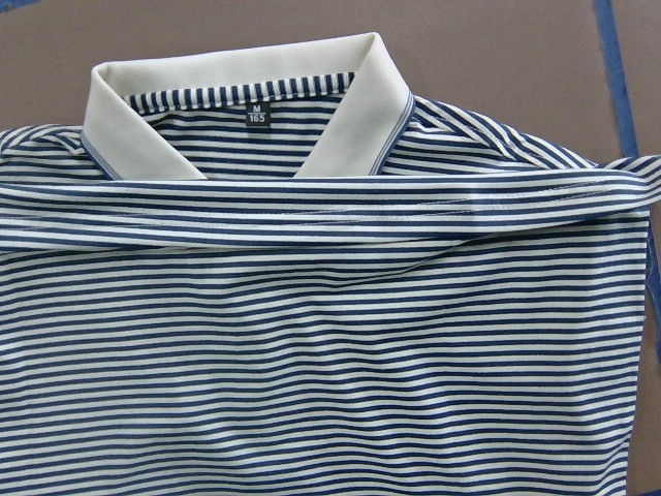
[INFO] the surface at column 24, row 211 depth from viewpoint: 277 mm
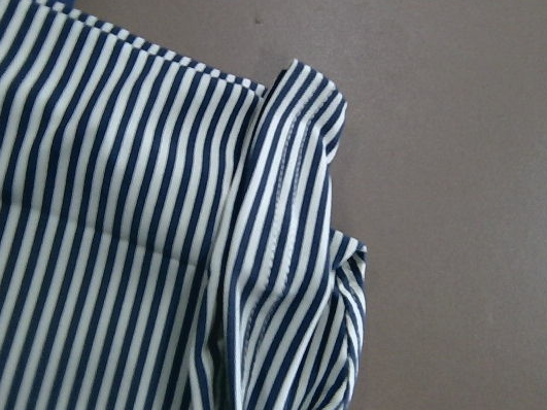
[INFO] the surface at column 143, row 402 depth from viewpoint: 159 mm
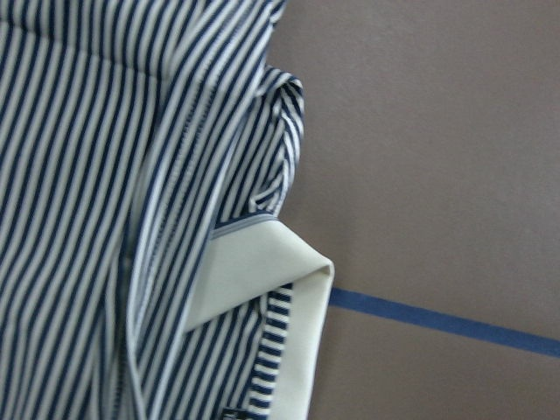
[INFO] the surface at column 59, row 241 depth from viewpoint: 187 mm
